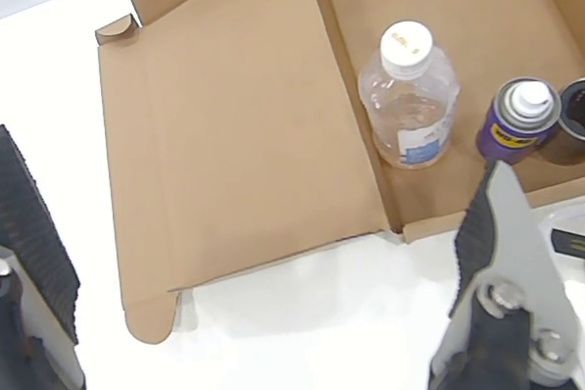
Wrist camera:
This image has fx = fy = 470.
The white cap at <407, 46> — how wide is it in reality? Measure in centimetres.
Around 3.0cm, I'd say.

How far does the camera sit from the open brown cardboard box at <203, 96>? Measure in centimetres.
Depth: 48.0cm.

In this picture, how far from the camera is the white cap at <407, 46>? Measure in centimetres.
Looks like 27.3cm.

